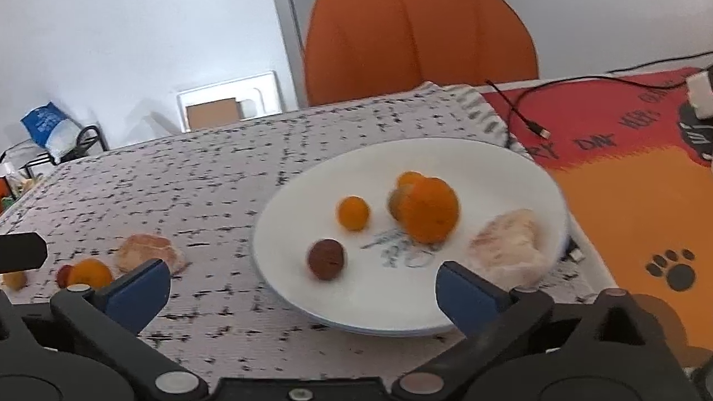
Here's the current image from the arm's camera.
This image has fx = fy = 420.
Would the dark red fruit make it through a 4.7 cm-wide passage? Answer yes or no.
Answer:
yes
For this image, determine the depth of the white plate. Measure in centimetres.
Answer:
29.8
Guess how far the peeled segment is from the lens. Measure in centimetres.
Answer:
20.4
